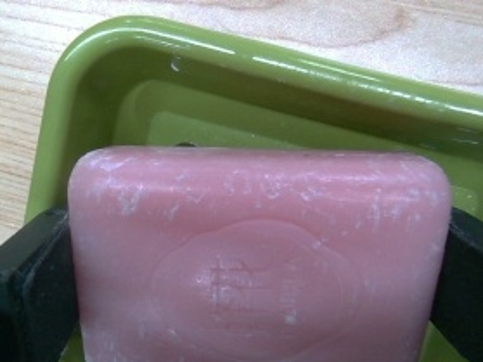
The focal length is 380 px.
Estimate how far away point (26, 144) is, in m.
0.12
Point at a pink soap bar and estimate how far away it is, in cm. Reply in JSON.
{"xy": [258, 255], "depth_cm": 7.1}
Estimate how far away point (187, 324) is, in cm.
7.6
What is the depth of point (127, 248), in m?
0.07
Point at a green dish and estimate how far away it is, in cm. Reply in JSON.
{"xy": [161, 82], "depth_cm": 10.6}
